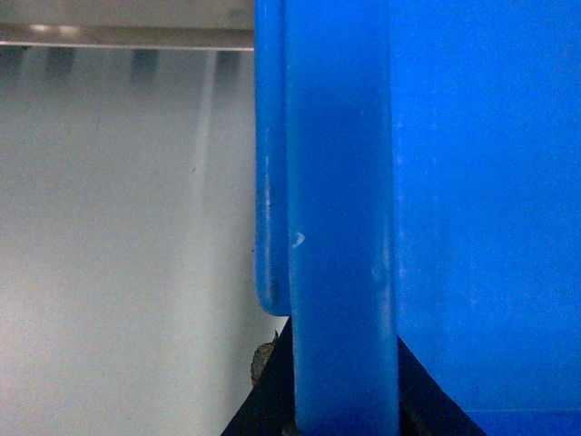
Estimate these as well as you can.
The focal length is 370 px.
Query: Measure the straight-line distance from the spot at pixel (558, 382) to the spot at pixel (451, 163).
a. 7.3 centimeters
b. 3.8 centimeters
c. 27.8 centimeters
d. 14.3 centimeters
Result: d.
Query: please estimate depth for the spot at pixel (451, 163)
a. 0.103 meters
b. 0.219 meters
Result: b.
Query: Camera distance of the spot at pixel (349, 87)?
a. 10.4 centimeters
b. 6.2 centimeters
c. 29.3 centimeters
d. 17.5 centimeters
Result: b.
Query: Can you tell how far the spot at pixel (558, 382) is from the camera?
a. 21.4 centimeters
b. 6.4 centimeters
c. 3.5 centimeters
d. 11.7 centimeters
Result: a.
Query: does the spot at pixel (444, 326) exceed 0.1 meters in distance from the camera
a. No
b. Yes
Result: b.
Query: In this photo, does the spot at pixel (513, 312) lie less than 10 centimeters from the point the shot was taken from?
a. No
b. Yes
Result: a.
